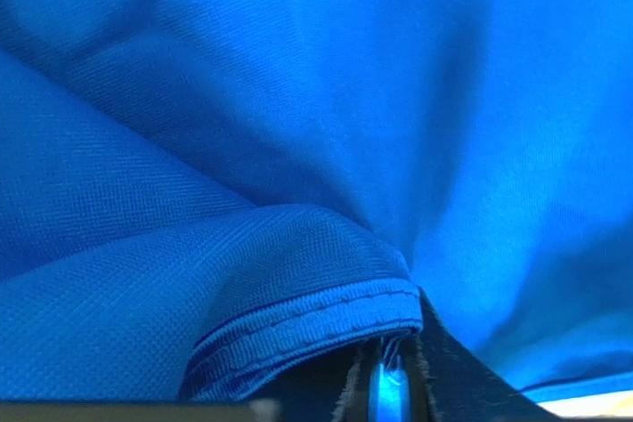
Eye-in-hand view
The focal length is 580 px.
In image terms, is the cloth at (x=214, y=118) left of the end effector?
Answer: Yes
